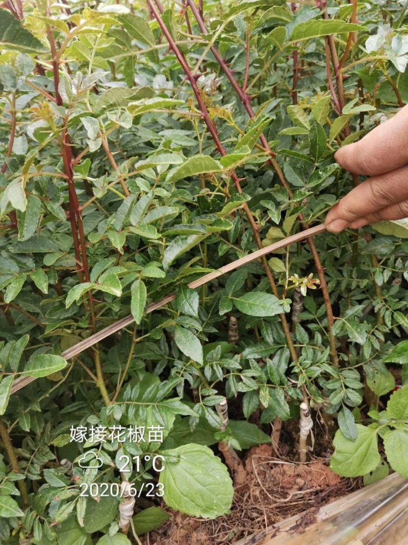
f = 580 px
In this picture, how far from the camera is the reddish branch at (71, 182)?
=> About 59.5cm.
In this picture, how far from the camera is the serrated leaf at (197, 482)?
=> About 67.2cm.
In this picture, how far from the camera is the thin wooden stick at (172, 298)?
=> About 66.7cm.
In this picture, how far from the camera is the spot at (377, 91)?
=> About 68.2cm.
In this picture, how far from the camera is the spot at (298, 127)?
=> About 64.2cm.
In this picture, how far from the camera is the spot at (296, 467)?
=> About 76.9cm.
